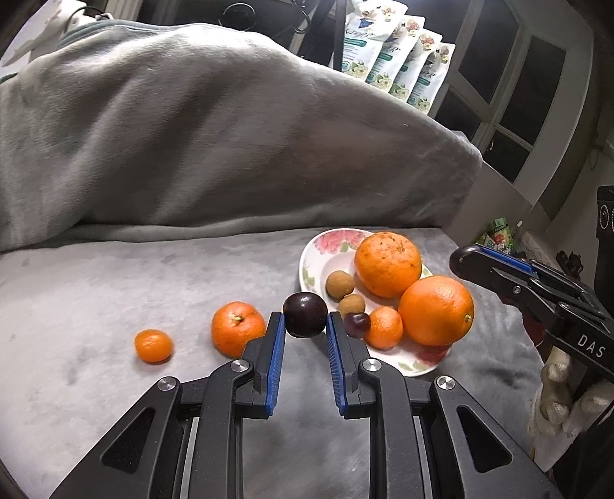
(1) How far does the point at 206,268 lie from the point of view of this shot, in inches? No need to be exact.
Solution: 8 inches, roughly.
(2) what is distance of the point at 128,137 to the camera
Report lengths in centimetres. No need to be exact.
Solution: 14 centimetres, roughly.
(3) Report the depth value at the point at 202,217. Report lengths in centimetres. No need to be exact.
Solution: Roughly 25 centimetres from the viewpoint.
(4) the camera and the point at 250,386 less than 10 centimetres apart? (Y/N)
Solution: Y
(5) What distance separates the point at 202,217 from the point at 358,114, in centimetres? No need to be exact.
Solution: 20 centimetres
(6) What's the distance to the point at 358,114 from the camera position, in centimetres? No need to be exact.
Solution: It's about 23 centimetres away.
